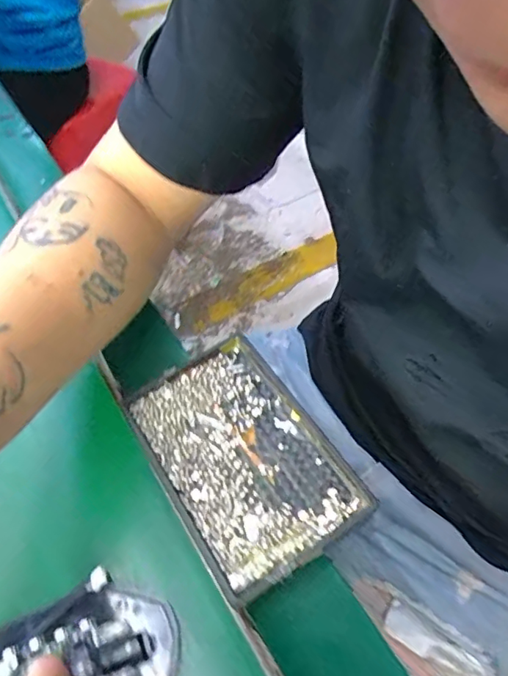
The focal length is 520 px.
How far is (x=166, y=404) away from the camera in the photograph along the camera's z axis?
32.1cm

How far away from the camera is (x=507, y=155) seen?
19.6cm

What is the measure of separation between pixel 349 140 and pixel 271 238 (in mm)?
1345

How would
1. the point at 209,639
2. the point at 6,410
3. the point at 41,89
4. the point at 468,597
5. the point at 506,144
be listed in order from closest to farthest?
the point at 506,144
the point at 6,410
the point at 209,639
the point at 468,597
the point at 41,89

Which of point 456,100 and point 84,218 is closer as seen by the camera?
point 456,100

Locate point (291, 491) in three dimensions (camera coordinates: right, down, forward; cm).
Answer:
(2.0, 8.5, 28.8)

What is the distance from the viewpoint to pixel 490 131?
0.199 m

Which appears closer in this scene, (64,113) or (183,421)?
(183,421)

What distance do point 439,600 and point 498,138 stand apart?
0.349 meters

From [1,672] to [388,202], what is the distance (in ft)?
0.949

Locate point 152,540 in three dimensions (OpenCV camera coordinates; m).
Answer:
(-0.058, 0.116, 0.297)

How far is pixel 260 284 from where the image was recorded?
1468 millimetres

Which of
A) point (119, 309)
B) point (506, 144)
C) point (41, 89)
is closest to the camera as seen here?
point (506, 144)

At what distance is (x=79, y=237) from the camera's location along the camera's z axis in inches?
11.19

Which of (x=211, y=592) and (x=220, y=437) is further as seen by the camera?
(x=220, y=437)

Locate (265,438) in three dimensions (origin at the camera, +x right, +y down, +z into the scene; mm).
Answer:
(7, 60, 308)

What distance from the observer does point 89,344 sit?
0.288 metres

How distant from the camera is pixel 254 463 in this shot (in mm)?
298

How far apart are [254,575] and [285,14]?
0.274m

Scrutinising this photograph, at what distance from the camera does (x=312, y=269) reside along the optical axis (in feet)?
4.807

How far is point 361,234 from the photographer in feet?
0.925

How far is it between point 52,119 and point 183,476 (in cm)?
98.2

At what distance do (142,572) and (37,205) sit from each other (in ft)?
0.700
